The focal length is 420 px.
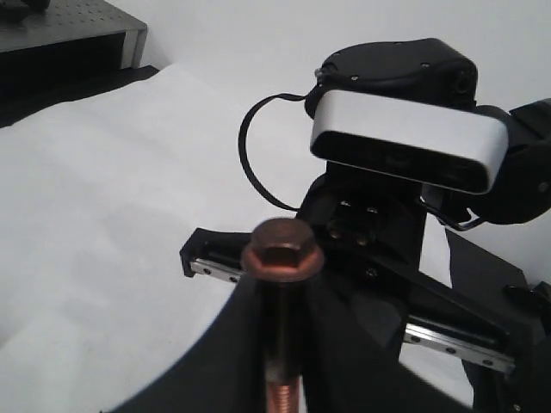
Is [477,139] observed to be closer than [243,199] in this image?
Yes

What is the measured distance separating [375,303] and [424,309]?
2.2 cm

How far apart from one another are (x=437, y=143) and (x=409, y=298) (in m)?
0.069

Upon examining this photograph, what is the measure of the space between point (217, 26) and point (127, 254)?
1.578 feet

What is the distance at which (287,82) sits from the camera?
2.455ft

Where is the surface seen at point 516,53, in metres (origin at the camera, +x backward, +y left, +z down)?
(-0.617, -0.345, -0.193)

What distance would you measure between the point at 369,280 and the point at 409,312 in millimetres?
21

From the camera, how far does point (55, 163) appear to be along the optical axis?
48.2 cm

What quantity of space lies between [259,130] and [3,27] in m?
0.400

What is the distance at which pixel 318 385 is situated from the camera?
79mm

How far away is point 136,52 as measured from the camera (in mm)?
806

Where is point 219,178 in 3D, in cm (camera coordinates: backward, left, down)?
(-59.4, 7.8, -1.3)

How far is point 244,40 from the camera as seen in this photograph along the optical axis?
74.3cm

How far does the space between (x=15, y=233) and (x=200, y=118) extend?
376mm

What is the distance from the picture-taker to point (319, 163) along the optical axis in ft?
2.497

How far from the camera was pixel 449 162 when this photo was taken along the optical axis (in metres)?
0.159

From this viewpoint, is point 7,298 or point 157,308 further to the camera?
point 157,308

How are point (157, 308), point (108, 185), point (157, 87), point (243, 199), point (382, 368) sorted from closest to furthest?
point (382, 368), point (157, 308), point (108, 185), point (243, 199), point (157, 87)

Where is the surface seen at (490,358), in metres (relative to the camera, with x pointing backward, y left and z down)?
(-0.178, -0.089, 0.071)

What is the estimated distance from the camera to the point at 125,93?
0.673 meters

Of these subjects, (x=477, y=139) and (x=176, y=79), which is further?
(x=176, y=79)

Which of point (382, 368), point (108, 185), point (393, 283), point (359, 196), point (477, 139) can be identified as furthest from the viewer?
point (108, 185)

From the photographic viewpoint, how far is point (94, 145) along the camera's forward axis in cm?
53.7
